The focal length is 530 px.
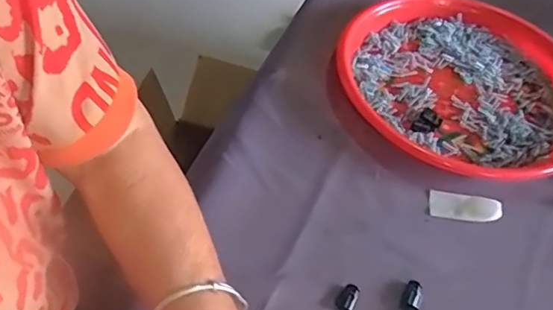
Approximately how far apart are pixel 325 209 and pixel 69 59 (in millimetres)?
235

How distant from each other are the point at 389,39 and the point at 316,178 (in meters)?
0.20

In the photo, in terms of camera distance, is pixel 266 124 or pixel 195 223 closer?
pixel 195 223

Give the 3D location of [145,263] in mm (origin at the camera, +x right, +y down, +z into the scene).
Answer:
(-77, 64, 305)

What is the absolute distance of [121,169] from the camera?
307 mm

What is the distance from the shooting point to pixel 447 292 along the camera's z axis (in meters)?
0.40

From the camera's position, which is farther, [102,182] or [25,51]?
[102,182]

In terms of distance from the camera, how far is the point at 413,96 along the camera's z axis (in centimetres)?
51.6

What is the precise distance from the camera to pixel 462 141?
0.49m

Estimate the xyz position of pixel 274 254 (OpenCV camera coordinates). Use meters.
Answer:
(-0.002, 0.075, 0.395)

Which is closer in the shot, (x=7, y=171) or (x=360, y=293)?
(x=7, y=171)

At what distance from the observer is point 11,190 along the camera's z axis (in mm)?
297

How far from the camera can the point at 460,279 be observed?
406 mm

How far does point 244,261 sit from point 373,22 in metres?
0.30

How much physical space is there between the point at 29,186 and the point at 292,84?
0.28 meters

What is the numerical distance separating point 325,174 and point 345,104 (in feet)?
0.27

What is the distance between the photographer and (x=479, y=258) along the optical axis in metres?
0.42

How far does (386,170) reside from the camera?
468mm

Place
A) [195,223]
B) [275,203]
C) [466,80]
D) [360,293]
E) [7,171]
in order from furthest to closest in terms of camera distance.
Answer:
[466,80] > [275,203] > [360,293] > [195,223] > [7,171]

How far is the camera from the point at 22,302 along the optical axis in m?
0.28

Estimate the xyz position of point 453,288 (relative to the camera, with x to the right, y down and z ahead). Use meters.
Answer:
(0.133, 0.100, 0.401)

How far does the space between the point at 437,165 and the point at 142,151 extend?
262mm

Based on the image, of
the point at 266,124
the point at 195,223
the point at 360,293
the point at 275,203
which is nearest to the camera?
the point at 195,223
